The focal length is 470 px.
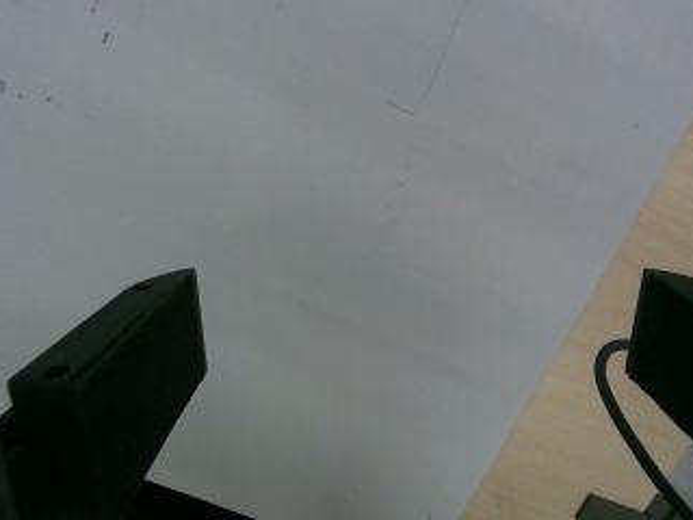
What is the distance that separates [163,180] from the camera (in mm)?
274

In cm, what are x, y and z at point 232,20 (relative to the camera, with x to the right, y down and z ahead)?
(-6.0, -12.7, 25.2)

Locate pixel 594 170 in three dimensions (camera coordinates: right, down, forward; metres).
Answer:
(0.142, -0.052, 0.262)

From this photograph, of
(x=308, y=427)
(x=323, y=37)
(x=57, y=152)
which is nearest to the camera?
(x=323, y=37)

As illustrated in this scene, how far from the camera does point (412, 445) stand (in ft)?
1.010

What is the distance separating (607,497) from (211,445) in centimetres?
28.7

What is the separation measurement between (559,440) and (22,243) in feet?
1.219

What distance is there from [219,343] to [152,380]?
8.98 inches

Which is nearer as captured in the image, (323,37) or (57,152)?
(323,37)

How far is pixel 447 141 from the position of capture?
26.2cm

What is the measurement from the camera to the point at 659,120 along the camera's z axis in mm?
254

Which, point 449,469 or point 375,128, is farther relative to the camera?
point 449,469

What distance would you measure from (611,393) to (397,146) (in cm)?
22.3

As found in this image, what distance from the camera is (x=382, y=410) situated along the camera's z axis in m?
0.303

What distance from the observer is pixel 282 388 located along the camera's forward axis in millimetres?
302

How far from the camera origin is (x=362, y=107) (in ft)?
0.852

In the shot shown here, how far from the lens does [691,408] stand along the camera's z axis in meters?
0.081
